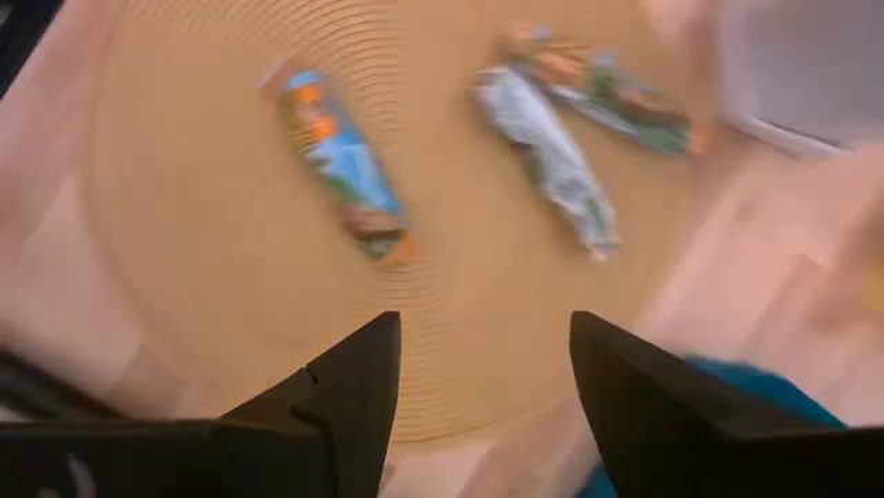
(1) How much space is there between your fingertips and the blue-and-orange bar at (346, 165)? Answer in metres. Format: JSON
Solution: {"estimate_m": 0.171}
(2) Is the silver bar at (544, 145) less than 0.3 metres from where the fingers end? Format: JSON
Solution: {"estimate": true}
